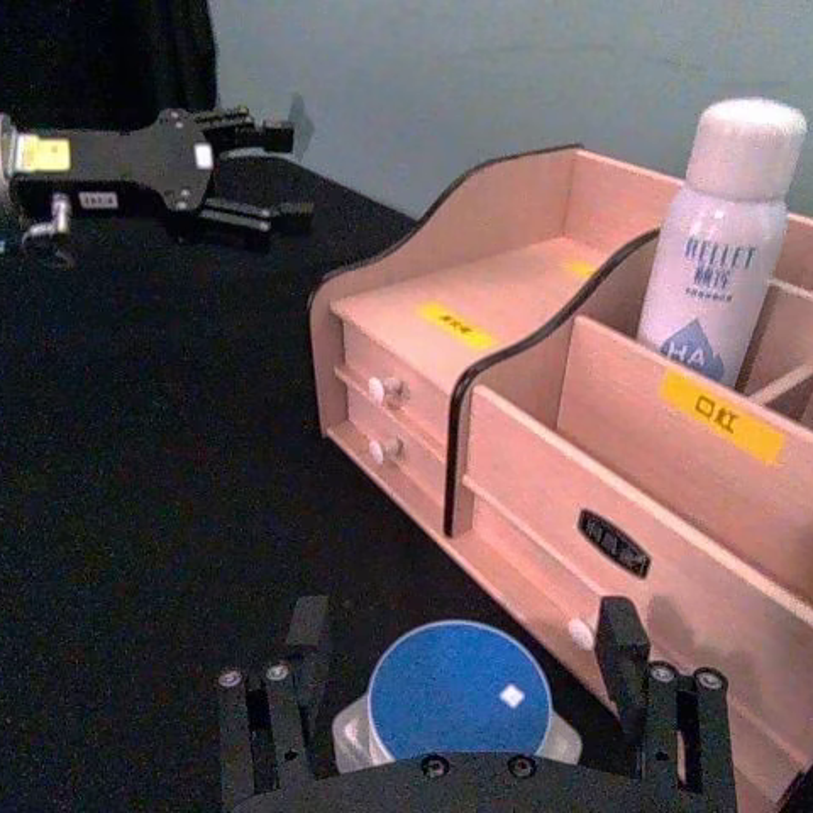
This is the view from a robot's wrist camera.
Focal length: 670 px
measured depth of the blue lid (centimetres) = 19.7
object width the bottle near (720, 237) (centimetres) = 4.1
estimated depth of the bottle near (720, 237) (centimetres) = 23.6
